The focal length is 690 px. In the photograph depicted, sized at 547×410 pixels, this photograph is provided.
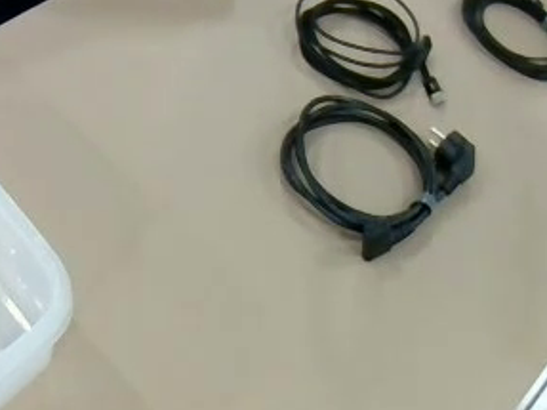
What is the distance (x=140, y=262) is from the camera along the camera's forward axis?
54.1cm

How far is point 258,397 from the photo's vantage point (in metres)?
0.501

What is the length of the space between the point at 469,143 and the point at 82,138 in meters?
0.359

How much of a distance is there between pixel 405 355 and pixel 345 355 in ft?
0.168

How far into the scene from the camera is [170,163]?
1.965ft

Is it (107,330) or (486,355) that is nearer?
(107,330)

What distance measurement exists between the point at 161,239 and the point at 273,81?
8.44 inches

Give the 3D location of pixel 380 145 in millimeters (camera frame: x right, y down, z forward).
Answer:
(103, -58, 662)

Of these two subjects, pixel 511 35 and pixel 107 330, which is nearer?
pixel 107 330

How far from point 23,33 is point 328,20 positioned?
0.322 meters

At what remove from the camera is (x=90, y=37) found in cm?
66.4

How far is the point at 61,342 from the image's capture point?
49.1 cm

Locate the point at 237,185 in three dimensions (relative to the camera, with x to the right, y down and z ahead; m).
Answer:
(-0.031, -0.017, 0.600)

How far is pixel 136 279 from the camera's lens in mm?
532

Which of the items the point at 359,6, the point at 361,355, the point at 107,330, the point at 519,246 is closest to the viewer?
the point at 107,330

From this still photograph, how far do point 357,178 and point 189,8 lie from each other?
25.7cm

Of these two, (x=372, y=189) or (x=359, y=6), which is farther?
(x=359, y=6)

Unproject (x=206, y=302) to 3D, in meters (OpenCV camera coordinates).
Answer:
(-0.052, 0.076, 0.535)

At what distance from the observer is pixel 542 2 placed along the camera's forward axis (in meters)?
0.875

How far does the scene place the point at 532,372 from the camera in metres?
0.567

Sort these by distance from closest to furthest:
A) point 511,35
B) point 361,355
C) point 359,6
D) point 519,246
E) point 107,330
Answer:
1. point 107,330
2. point 361,355
3. point 519,246
4. point 359,6
5. point 511,35

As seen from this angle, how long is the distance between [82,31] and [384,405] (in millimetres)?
455

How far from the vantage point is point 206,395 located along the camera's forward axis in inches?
19.44
